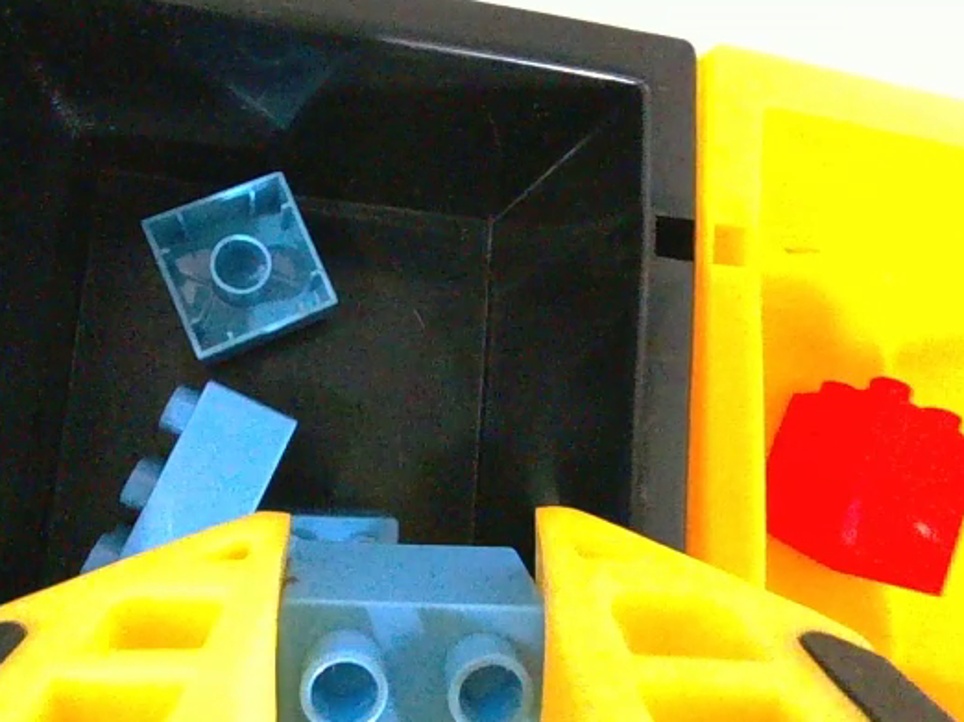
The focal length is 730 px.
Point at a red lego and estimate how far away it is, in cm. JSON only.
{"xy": [870, 482], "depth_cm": 16.8}
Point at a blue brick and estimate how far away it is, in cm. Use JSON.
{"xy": [409, 643], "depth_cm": 7.6}
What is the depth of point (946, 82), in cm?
22.8
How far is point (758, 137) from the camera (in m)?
0.118
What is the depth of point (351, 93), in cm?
12.6
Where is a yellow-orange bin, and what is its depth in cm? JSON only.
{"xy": [737, 257], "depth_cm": 11.4}
